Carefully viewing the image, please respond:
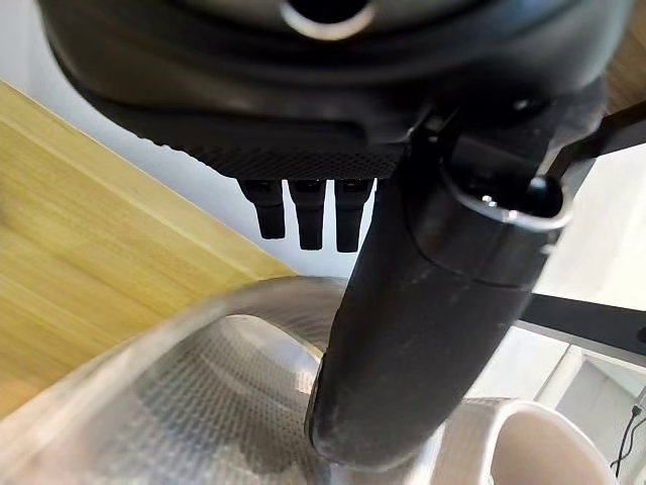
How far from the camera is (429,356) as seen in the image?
0.064 metres

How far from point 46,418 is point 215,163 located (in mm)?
117

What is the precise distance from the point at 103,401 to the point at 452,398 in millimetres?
124

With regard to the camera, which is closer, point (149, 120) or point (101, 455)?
point (149, 120)

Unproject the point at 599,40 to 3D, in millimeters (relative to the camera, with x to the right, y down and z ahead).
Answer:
(38, -31, 44)

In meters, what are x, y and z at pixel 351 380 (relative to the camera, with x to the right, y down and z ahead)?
(0.003, 0.030, 0.074)

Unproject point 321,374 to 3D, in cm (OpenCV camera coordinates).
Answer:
(-0.5, 3.5, 9.1)

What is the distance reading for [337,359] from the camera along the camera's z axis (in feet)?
0.254

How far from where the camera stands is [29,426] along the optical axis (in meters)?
0.108

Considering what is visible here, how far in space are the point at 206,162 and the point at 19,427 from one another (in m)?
0.127

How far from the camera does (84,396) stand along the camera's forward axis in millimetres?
115

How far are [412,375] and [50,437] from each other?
0.128m

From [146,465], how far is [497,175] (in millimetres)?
145

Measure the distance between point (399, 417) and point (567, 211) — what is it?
0.058 m

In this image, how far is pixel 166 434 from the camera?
0.123 meters

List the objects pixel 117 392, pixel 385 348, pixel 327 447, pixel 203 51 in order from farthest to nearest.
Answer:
pixel 117 392 → pixel 327 447 → pixel 385 348 → pixel 203 51

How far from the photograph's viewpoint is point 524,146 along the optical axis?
5.0cm

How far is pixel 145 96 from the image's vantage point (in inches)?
1.92

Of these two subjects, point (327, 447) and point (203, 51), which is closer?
point (203, 51)

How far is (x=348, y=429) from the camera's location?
0.082m

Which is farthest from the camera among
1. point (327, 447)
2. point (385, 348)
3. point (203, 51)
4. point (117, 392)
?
point (117, 392)

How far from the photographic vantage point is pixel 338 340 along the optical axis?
3.02 inches
